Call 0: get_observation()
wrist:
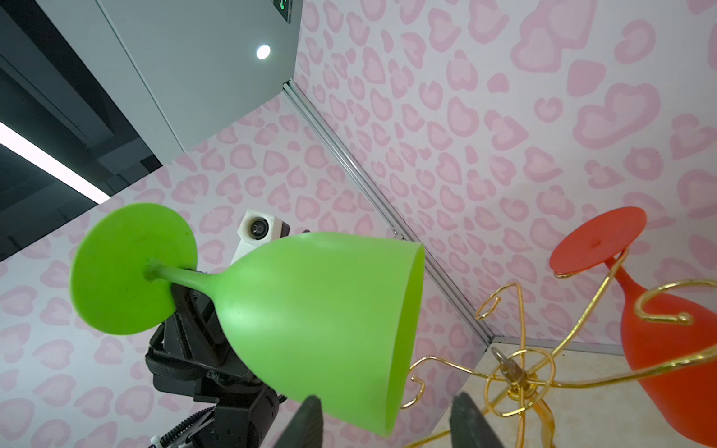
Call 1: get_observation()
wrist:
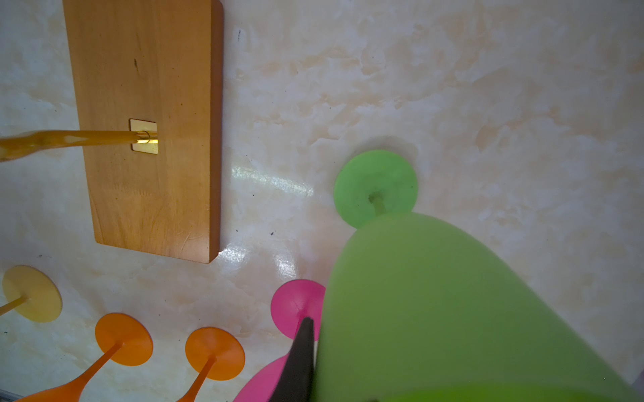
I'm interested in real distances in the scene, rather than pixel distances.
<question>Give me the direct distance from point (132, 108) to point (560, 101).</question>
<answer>roughly 35.1 centimetres</answer>
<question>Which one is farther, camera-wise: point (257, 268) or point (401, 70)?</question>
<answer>point (257, 268)</answer>
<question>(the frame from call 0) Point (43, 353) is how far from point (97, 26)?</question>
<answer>roughly 159.6 centimetres</answer>
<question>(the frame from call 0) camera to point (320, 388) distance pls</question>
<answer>roughly 12.7 centimetres</answer>
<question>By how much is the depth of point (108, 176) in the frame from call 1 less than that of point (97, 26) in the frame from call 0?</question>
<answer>141.4 centimetres</answer>
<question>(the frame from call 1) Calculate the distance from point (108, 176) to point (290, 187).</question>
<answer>roughly 16.7 centimetres</answer>
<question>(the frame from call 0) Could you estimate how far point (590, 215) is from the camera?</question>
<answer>roughly 46.2 centimetres</answer>
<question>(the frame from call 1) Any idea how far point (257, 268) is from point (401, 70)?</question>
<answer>roughly 22.3 centimetres</answer>
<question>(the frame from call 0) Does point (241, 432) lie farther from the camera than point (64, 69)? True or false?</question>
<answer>false</answer>
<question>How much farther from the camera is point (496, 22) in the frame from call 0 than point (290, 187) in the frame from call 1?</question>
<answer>21.4 centimetres</answer>
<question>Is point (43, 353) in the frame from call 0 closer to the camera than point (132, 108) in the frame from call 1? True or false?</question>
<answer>false</answer>
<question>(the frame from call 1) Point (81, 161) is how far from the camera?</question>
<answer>roughly 22.9 centimetres</answer>
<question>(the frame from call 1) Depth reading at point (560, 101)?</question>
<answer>roughly 18.1 centimetres</answer>
